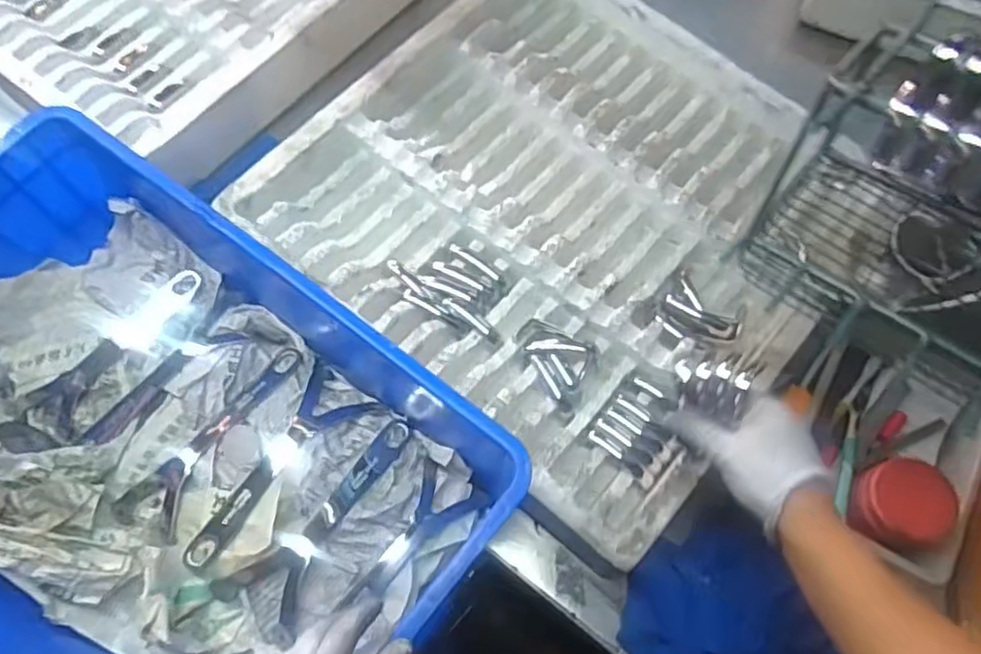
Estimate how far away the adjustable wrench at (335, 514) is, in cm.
61.0
